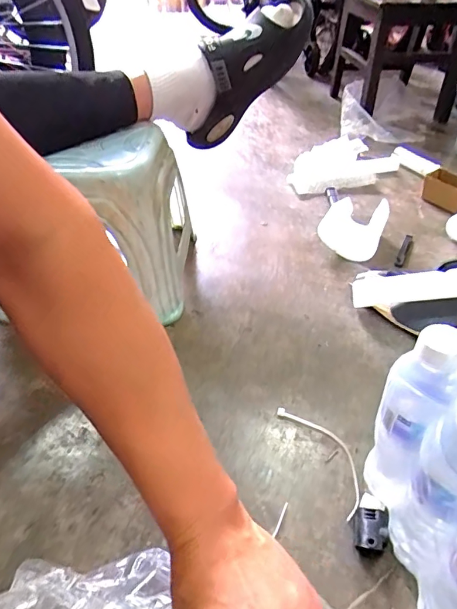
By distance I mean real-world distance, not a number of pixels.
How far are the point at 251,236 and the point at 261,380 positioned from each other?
0.371 meters

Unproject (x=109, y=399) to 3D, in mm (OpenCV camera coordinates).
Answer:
(-77, 62, 290)

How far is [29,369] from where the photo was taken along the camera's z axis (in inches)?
23.52

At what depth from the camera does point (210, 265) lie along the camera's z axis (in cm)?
78.1

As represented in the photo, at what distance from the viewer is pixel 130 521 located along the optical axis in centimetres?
44.5

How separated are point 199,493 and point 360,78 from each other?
4.496 feet

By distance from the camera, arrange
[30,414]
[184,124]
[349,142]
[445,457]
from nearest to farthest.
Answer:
[445,457]
[30,414]
[184,124]
[349,142]

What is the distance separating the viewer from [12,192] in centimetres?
25.0

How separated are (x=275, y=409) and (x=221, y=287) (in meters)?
0.249

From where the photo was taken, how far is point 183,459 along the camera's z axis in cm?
29.7

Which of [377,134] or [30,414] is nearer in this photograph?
[30,414]

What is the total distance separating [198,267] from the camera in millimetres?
765

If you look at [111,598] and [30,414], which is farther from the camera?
[30,414]

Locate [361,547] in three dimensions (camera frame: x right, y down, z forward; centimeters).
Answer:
(12.4, 22.7, 41.9)

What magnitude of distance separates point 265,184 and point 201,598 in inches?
34.72

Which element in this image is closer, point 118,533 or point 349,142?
point 118,533

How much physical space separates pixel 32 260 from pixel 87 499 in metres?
0.302

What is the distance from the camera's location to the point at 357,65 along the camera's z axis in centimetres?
131.4

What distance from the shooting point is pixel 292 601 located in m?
0.277

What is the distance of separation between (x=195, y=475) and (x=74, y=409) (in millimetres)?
293

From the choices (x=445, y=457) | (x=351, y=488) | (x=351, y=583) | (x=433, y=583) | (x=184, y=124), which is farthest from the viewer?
(x=184, y=124)

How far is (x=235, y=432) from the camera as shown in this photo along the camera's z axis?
1.717ft

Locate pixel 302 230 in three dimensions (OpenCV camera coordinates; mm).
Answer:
(144, -144, 868)
